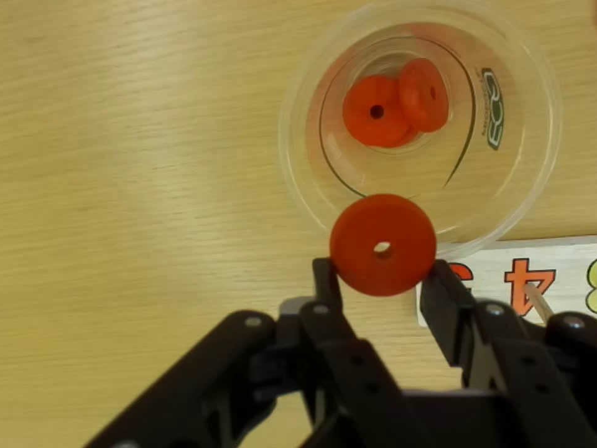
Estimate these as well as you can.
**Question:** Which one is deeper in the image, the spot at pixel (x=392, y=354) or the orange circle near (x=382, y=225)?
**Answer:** the spot at pixel (x=392, y=354)

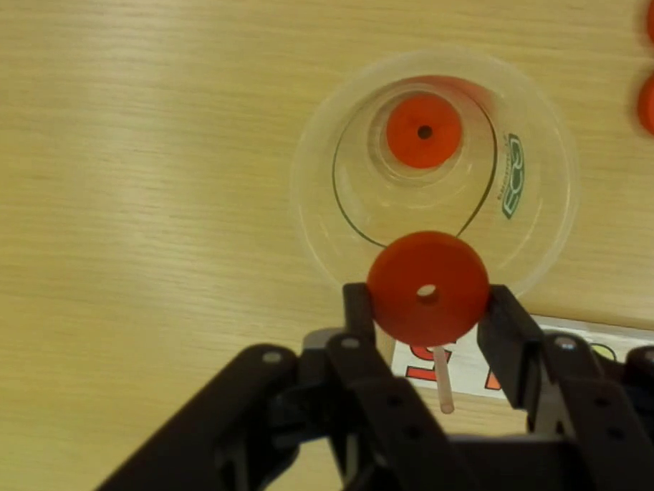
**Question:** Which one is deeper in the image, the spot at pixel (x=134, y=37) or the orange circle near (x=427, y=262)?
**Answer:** the spot at pixel (x=134, y=37)

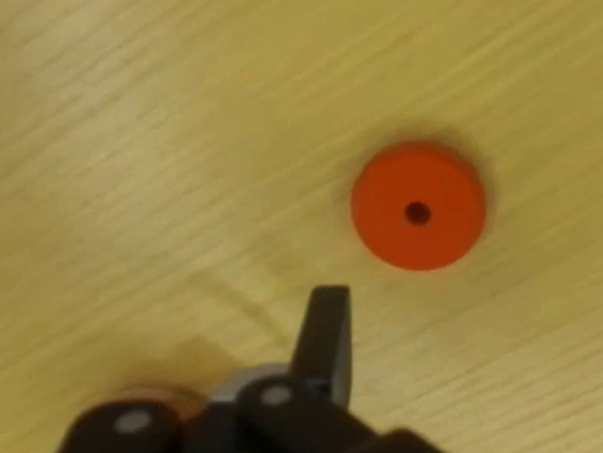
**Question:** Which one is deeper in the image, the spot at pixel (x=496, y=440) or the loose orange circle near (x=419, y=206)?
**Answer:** the spot at pixel (x=496, y=440)

